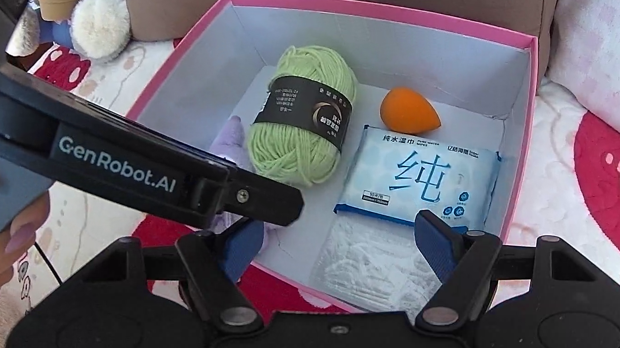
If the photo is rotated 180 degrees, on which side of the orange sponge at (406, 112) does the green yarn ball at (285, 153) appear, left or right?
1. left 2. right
2.
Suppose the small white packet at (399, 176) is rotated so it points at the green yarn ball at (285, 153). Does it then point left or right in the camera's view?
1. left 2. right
1.
